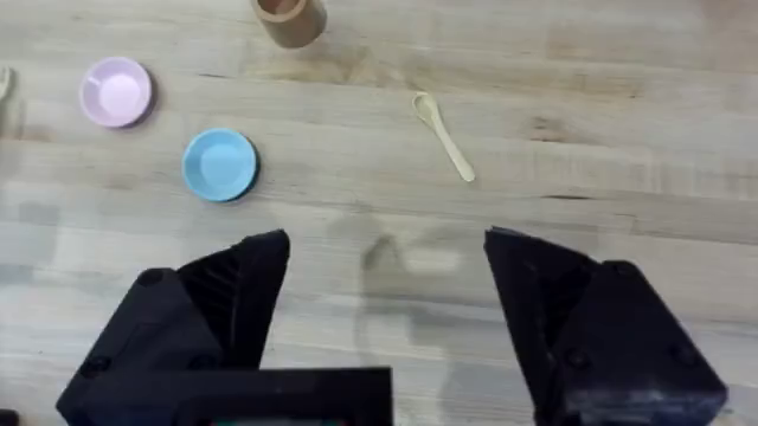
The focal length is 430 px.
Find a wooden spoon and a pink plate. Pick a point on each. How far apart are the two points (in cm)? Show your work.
Wooden spoon: at (444, 135), depth: about 46.1 cm
Pink plate: at (116, 91), depth: about 47.9 cm
Gap across the image: about 36.4 cm
Depth gap = 47.9 - 46.1 = 1.8 cm
Straight-line distance = sqrt(gap across the image^2 + depth gap^2) = sqrt(36.4^2 + 1.8^2) = 36.4 cm
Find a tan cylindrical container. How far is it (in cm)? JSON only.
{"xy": [290, 19], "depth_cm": 42.7}
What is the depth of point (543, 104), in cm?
46.6
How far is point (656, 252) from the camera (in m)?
0.446
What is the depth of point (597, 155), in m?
0.458
